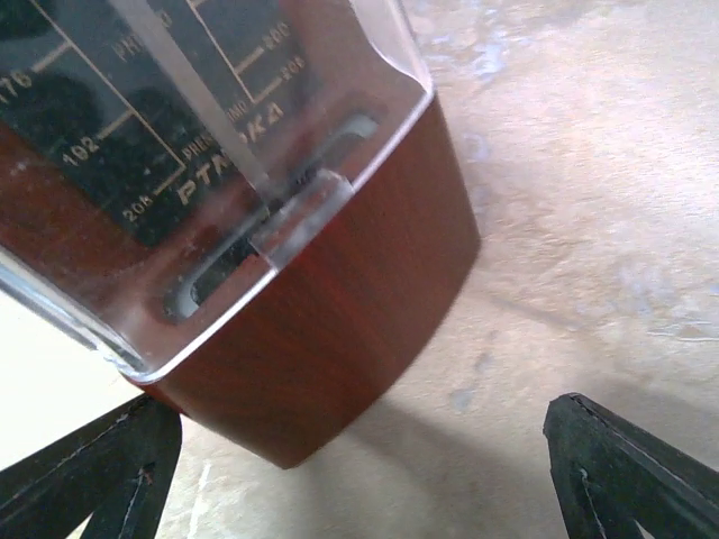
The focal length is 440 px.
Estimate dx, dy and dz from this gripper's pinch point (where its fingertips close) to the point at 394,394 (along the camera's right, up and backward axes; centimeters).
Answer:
(0.9, -0.3, -2.9)

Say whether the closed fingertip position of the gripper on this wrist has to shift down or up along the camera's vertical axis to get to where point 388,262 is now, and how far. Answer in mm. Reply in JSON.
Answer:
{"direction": "up", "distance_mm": 34}

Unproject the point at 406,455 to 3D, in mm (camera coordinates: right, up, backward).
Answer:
(12, -50, -117)

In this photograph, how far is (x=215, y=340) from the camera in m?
0.076

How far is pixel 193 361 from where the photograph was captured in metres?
0.075

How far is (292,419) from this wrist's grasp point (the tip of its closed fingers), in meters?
0.019

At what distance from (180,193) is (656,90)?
16.3cm

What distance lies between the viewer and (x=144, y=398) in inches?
3.43

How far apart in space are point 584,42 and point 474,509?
17.0 cm

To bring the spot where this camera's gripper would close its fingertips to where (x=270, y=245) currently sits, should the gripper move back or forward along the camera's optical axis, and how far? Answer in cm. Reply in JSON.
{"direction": "back", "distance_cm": 1.8}

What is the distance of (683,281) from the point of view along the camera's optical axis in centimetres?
12.1

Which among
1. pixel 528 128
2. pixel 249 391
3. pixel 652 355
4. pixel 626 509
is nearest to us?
pixel 626 509

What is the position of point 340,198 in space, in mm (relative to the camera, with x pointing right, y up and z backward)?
(-3, 12, -79)

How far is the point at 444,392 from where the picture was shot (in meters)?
0.122

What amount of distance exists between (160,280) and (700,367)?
0.419ft

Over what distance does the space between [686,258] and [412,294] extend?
0.265ft

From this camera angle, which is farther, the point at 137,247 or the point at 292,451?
the point at 292,451

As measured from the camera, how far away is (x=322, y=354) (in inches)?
3.82

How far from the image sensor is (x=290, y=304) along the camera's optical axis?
83 mm

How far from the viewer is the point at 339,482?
11.7 centimetres

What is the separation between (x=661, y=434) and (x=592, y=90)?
117mm

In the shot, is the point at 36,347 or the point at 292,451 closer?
the point at 292,451

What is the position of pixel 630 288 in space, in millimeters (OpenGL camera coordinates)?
(77, -6, -123)

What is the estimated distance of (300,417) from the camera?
0.348ft

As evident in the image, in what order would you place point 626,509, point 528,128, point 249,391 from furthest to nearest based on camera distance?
point 528,128, point 249,391, point 626,509

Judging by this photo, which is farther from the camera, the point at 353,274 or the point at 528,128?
the point at 528,128
